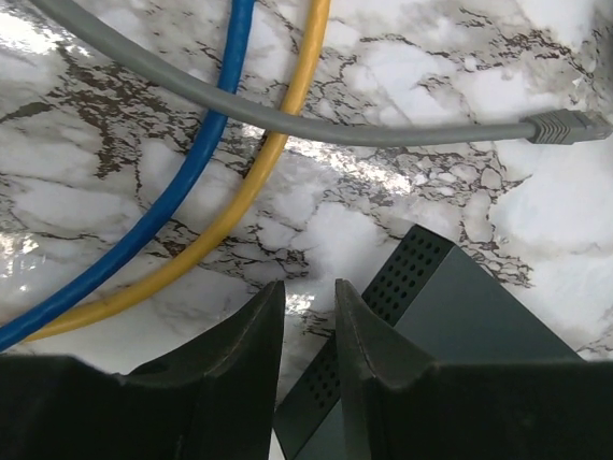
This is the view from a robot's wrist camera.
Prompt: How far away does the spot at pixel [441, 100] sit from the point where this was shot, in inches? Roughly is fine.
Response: 6 inches.

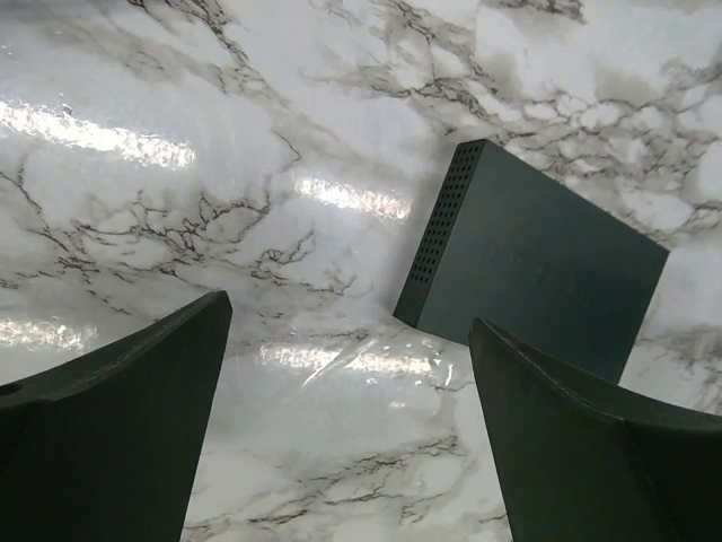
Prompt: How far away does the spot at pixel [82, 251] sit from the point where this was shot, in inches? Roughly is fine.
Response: 7 inches.

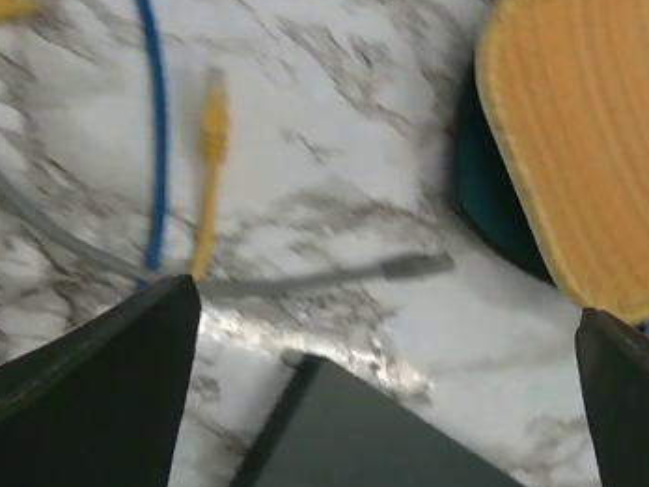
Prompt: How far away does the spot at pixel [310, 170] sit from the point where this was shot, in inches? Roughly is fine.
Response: 15 inches.

